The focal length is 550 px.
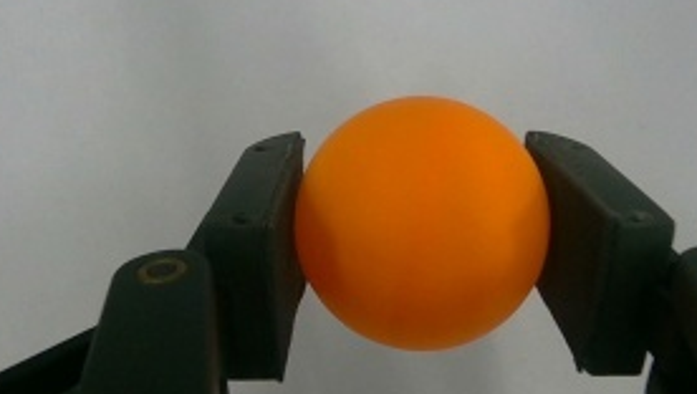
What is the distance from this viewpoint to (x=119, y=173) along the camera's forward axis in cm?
16.7

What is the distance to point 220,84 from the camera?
166 millimetres

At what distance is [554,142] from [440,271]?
3.7 centimetres

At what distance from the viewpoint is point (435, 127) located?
8.9 centimetres

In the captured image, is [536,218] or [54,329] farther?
[54,329]

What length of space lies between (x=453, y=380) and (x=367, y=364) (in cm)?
2.4

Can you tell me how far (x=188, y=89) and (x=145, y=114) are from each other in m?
0.015

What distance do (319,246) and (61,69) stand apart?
4.98 inches

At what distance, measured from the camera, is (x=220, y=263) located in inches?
3.07

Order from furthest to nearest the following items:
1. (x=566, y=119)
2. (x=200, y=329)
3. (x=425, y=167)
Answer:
(x=566, y=119)
(x=425, y=167)
(x=200, y=329)

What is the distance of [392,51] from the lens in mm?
162

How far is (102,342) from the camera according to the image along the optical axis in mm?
62

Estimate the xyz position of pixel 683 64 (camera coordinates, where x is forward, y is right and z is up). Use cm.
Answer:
(15.2, 9.7, 3.8)

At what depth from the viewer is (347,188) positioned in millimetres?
87

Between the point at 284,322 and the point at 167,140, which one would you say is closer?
the point at 284,322

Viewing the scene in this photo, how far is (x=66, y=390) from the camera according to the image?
70mm

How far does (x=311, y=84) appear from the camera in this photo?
163 millimetres

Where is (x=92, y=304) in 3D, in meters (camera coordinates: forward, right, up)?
(0.165, -0.075, -0.031)

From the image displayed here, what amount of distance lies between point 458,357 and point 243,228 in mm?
97

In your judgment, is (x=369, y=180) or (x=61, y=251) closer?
(x=369, y=180)

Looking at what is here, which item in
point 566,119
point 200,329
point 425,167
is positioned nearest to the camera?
point 200,329

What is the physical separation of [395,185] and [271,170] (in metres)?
0.022

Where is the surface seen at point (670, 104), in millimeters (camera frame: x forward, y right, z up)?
(152, 92, 26)
